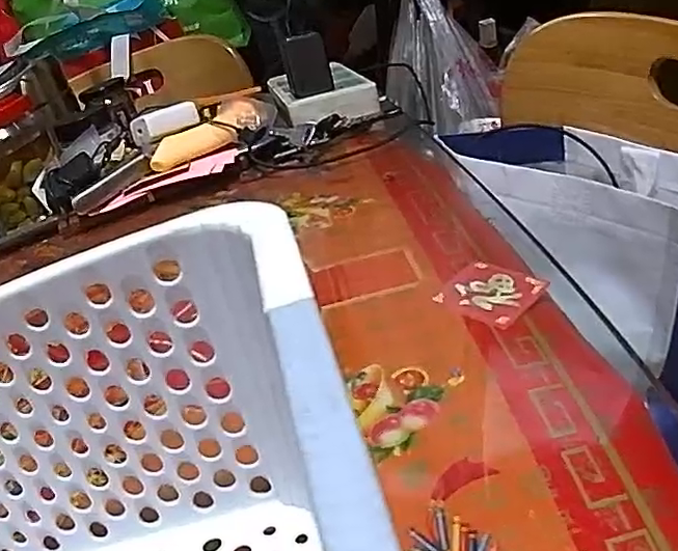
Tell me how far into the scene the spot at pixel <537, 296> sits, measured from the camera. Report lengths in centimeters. approx. 34.1 centimeters
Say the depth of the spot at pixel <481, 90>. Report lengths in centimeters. approx. 79.1 centimeters
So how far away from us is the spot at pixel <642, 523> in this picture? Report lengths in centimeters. approx. 20.4 centimeters
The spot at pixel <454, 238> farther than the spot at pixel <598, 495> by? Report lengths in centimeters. approx. 19.3 centimeters
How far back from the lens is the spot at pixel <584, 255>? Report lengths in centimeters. approx. 47.5 centimeters
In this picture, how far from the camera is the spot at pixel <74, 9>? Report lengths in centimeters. approx. 98.9 centimeters
